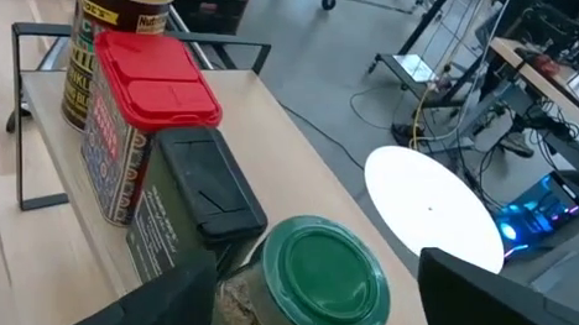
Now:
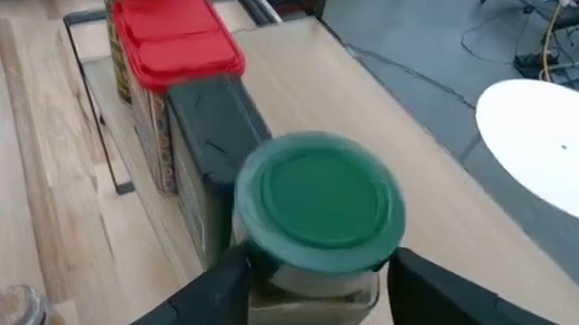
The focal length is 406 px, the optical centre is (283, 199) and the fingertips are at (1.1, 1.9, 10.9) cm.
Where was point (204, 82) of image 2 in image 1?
[190, 130]
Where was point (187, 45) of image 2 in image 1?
[173, 91]
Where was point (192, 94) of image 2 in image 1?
[182, 141]
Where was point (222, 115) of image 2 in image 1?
[209, 166]
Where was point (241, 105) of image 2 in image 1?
[225, 159]
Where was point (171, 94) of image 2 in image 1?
[160, 137]
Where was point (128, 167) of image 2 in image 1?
[70, 190]
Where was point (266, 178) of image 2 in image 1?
[288, 251]
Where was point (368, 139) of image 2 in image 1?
[300, 189]
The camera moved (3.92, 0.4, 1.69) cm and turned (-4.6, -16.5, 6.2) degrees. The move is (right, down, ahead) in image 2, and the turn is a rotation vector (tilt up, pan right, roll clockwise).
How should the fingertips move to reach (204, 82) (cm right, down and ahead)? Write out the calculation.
Same point in image 1: (190, 130)
Lens distortion: small
Without the rotation = (190, 130) rotated by (4.6, 16.5, -6.2) degrees = (299, 102)
Parallax in x = 299 − 204 = 95 px
Pixels from centre = 299 − 283 = 16 px
Depth = (focal length × move right − pixels from centre × move ahead) / parallax = (406 × 3.92 − 16 × 1.69) / 95 = (1591.52 − 27.04) / 95 = 1564.48 / 95 = 16.5 cm
Right of the camera = (x − centre x) × depth / focal length = (204 − 283) × 16.5 / 406 = -3.2 cm
Down from the camera = (y − centre y) × depth / focal length = (82 − 199) × 16.5 / 406 = -4.8 cm
From the fingertips = (right, down, depth) − fingertips = (-3.2, -4.8, 16.5) − (1.1, 1.9, 10.9) = (-4.3, -6.7, 5.6) cm
Between the fingers? no
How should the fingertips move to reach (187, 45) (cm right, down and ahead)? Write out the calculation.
Same point in image 1: (173, 91)
Lens distortion: small
Without the rotation = (173, 91) rotated by (4.6, 16.5, -6.2) degrees = (279, 66)
Parallax in x = 279 − 187 = 92 px
Pixels from centre = 279 − 283 = -4 px
Depth = (focal length × move right − pixels from centre × move ahead) / parallax = (406 × 3.92 − (-4) × 1.69) / 92 = (1591.52 − (-6.76)) / 92 = 1598.28 / 92 = 17.4 cm
Right of the camera = (x − centre x) × depth / focal length = (187 − 283) × 17.4 / 406 = -4.1 cm
Down from the camera = (y − centre y) × depth / focal length = (45 − 199) × 17.4 / 406 = -6.6 cm
From the fingertips = (right, down, depth) − fingertips = (-4.1, -6.6, 17.4) − (1.1, 1.9, 10.9) = (-5.2, -8.5, 6.5) cm
Between the fingers? no
